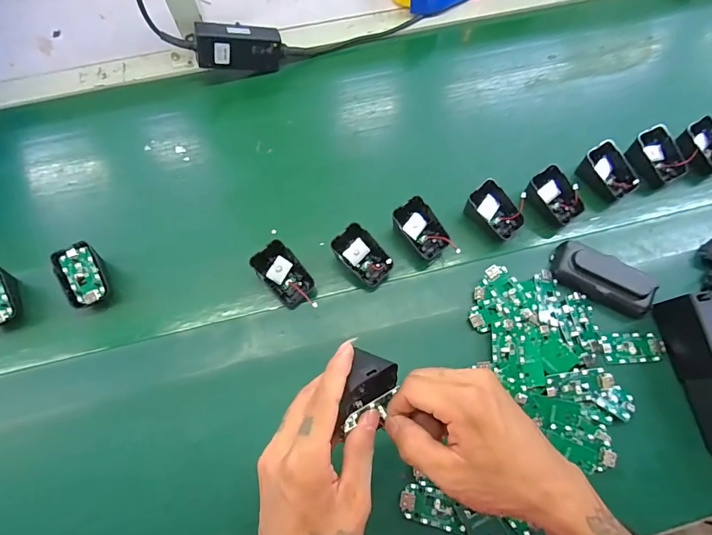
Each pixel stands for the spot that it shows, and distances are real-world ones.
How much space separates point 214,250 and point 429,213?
0.272 meters

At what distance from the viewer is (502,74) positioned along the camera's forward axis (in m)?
0.601

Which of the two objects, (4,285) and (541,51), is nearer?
(4,285)

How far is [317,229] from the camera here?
513 millimetres

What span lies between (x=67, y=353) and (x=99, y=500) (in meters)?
0.160

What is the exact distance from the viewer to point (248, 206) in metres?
0.527

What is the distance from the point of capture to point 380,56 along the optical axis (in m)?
0.639

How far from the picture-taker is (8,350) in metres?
0.447

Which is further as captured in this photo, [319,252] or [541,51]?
[541,51]

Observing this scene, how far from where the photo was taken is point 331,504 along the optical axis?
0.781ft

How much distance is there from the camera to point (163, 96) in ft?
1.930

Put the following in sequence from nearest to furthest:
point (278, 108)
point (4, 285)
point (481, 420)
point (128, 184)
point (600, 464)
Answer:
point (481, 420) < point (600, 464) < point (4, 285) < point (128, 184) < point (278, 108)

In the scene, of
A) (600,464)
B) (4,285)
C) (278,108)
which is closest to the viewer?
(600,464)

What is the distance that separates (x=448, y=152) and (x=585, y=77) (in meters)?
0.262

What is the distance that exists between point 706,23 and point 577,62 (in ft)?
0.870

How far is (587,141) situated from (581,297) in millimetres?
225

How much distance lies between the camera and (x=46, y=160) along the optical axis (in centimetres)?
55.2

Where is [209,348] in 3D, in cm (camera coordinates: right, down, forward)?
(-15.8, 8.7, 43.1)

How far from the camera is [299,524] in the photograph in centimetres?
22.7

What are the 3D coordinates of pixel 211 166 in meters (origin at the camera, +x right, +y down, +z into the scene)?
(-0.196, -0.137, 0.543)

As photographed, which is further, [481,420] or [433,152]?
[433,152]

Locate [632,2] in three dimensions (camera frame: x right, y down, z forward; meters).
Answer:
(0.493, -0.473, 0.713)

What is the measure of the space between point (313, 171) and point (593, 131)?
15.02 inches
